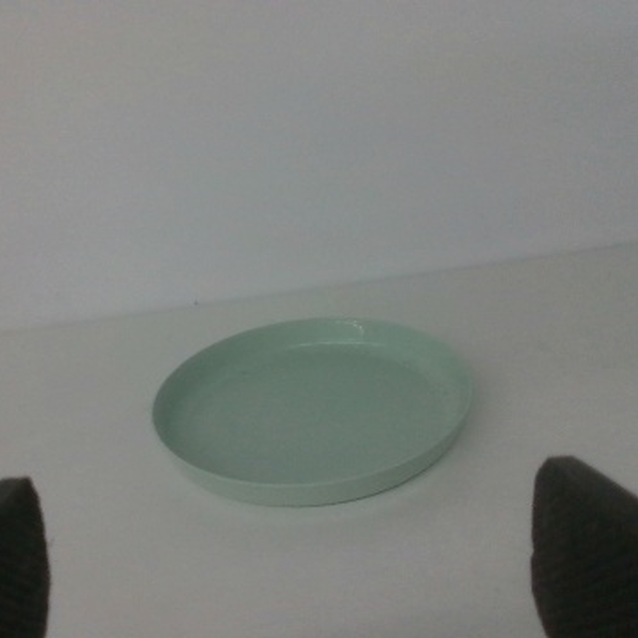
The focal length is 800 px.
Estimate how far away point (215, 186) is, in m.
0.595
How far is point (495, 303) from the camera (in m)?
0.569
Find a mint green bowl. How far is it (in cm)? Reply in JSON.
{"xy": [309, 413], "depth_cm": 46.3}
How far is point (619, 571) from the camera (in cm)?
9.4
